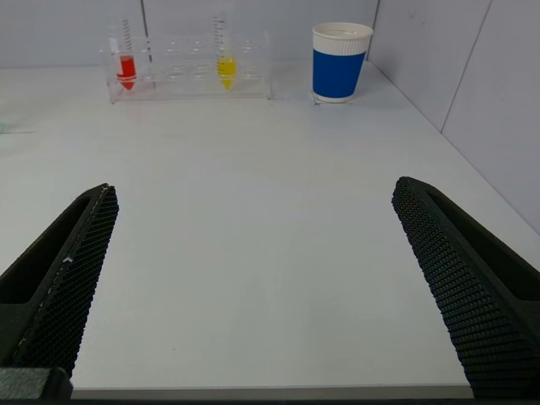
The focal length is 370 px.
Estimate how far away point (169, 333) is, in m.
0.236
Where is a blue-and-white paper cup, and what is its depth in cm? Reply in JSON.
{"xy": [340, 40], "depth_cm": 44.6}
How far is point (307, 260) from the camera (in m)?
0.282
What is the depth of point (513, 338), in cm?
7.2
